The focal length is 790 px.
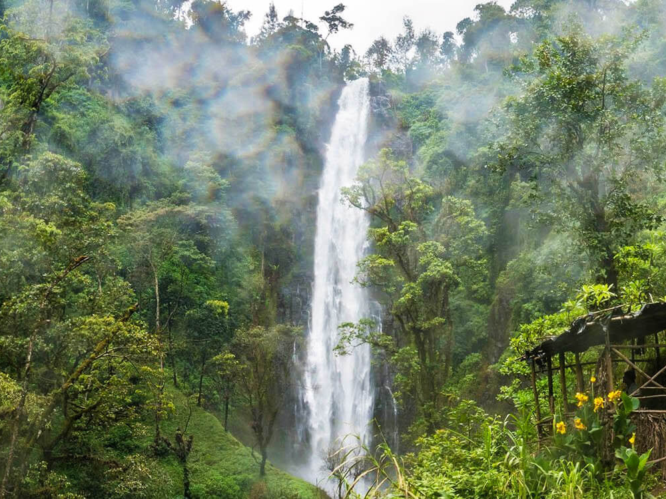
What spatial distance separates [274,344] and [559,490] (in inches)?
629

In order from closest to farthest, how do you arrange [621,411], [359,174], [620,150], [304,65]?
[621,411]
[620,150]
[359,174]
[304,65]

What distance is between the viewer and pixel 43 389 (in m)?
16.4

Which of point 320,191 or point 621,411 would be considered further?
point 320,191

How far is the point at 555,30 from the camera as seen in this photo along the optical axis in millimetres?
20387

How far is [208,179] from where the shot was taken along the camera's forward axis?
24.7 metres

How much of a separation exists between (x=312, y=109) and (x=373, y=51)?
8739mm

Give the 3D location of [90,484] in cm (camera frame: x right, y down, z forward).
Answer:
(-496, 486, 1672)

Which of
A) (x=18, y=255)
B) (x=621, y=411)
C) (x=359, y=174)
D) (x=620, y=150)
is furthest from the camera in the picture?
(x=359, y=174)

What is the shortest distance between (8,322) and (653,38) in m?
19.0

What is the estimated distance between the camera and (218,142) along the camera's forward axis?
27.8 meters

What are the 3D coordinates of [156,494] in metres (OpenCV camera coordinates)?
(-3.54, 4.97, 16.31)

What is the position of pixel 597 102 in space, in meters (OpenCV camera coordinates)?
(3.83, -2.14, 11.12)

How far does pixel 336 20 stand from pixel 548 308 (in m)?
22.5

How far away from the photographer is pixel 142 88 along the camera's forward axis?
28.8 metres

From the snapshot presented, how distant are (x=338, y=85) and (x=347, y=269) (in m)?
10.6

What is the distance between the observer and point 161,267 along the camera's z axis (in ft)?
74.0

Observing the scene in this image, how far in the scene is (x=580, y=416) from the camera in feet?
20.0

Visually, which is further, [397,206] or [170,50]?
[170,50]

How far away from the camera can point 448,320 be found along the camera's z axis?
1910cm

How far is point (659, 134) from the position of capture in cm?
1114

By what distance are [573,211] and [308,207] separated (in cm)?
1612
